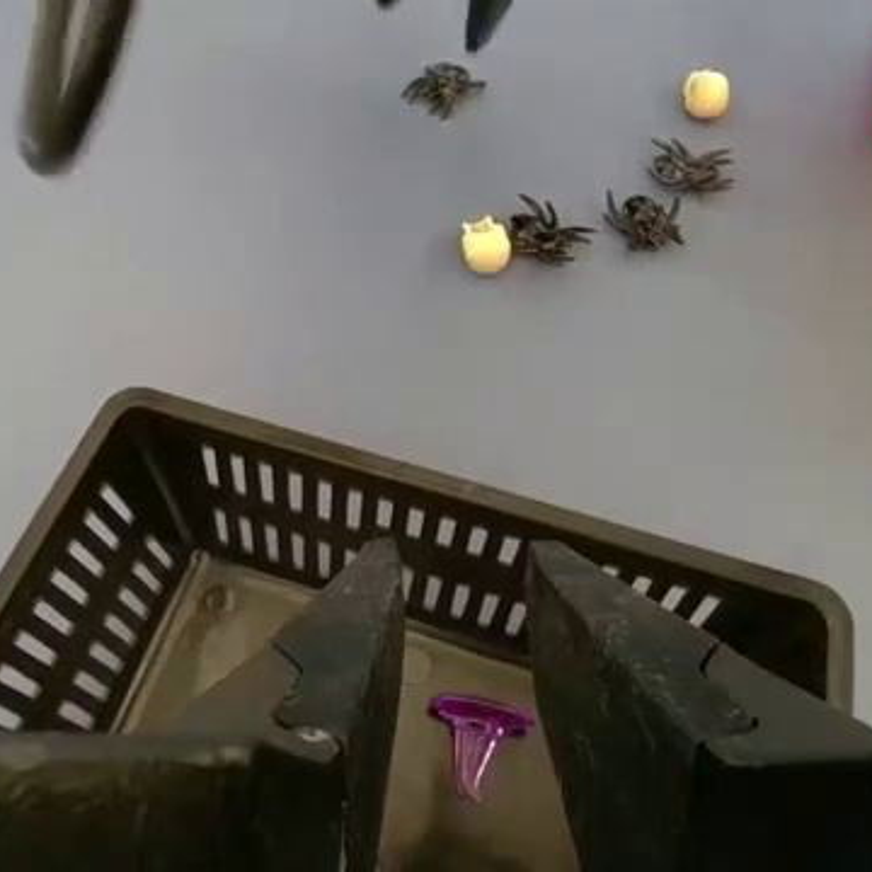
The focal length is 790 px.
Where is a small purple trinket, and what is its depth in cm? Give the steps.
Pixel: (471, 732)
Opposite edges: (427, 704), (495, 755)
Apparent size = √((495 − 427)² + (755 − 704)²) = 85 px
True size ≈ 1.9 cm
Depth = focal length × true size / apparent size = 790 × 1.9 / 85 = 17.7 cm
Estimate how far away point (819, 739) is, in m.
0.06
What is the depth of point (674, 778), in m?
0.06
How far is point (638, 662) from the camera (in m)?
0.07
